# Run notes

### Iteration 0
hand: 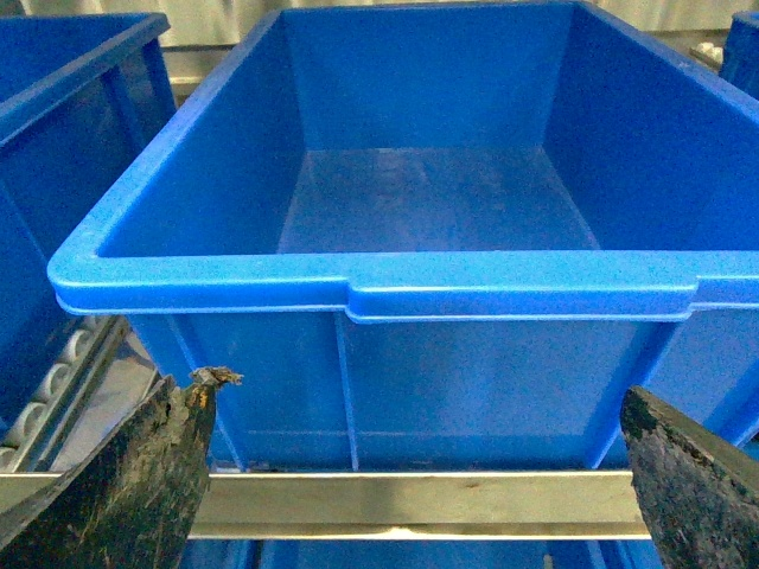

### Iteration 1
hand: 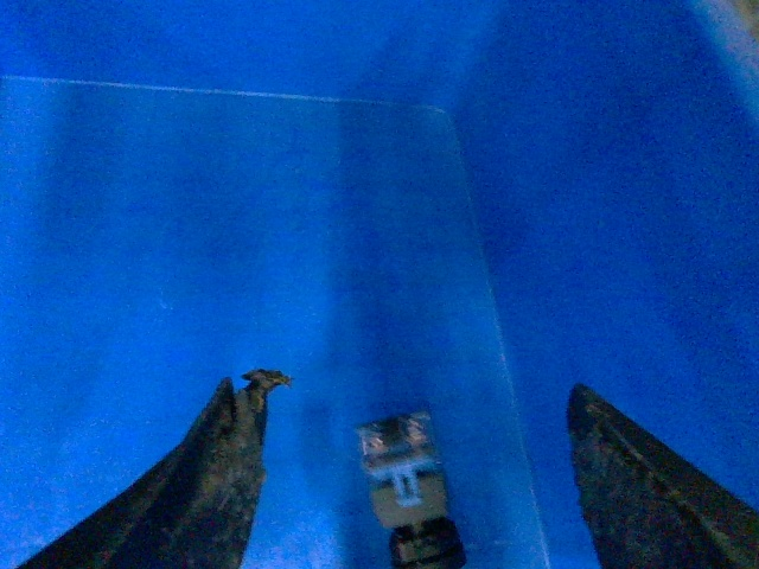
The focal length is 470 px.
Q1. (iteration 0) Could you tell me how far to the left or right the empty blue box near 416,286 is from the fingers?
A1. right 0.2 inches

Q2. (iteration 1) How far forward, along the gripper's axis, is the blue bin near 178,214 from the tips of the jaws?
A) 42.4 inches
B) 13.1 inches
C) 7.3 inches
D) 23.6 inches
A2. C)

